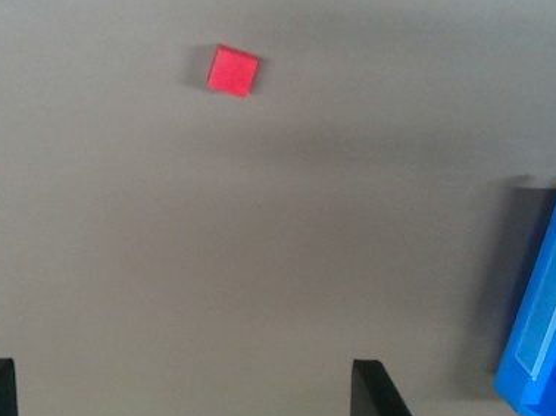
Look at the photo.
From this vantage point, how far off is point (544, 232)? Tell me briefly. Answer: Roughly 616 millimetres.
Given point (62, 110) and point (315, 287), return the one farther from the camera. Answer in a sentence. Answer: I'd go with point (315, 287).
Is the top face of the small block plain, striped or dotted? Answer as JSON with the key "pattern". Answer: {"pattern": "plain"}
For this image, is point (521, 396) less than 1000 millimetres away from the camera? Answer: yep
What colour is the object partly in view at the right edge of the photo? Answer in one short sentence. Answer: The object at the right edge is blue.
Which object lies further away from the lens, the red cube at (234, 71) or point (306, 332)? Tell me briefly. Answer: Looks like point (306, 332).
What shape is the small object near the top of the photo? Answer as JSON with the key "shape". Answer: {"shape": "cube"}
